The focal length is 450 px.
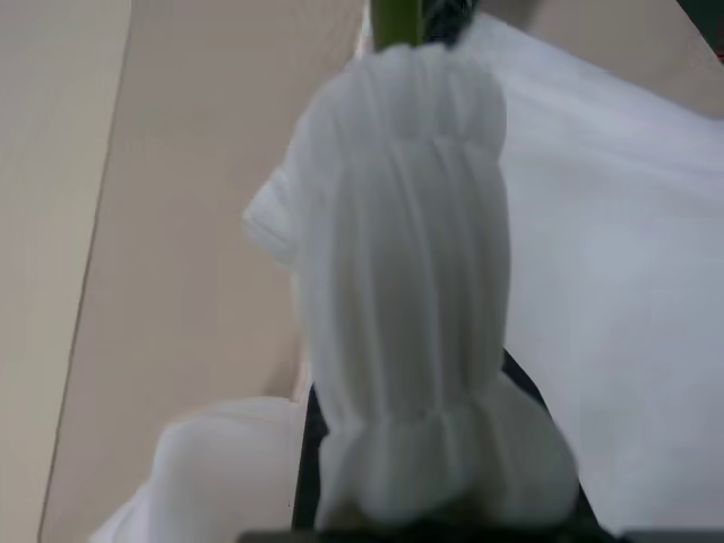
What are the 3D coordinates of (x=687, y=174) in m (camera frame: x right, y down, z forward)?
(0.144, -0.042, 0.189)

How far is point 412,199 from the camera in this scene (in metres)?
0.07

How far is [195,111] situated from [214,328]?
6.38 inches

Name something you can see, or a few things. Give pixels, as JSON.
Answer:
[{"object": "olive wire", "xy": [396, 17]}]

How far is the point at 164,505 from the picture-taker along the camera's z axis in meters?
0.16

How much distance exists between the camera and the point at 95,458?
0.709 feet

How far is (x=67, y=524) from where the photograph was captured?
0.677 feet

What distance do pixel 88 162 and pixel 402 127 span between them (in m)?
0.31

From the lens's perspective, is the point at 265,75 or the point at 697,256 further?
the point at 265,75

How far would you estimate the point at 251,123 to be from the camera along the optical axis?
283mm

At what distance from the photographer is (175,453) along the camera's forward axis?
16.6cm

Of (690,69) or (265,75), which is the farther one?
(265,75)

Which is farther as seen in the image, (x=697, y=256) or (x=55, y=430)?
(x=55, y=430)

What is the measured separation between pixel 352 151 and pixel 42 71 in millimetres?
432

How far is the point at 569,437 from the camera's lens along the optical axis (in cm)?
16.7

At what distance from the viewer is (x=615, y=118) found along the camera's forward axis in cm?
20.5

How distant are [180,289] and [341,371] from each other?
0.667 ft

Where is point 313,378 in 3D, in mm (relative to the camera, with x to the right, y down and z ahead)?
(-6, 16, 66)
